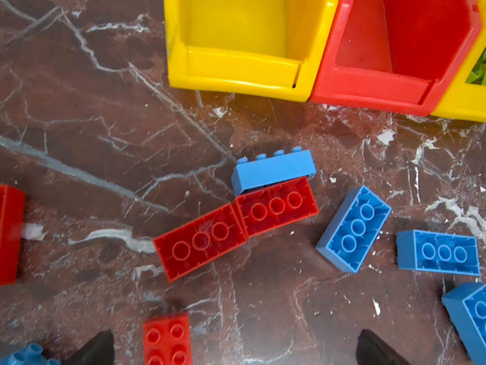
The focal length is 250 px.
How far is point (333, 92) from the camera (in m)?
0.21
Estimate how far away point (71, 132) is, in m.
0.21
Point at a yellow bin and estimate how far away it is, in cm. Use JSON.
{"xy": [247, 39], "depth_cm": 24.7}
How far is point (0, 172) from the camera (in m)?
0.19
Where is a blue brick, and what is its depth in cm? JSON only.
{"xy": [346, 241], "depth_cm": 20.9}
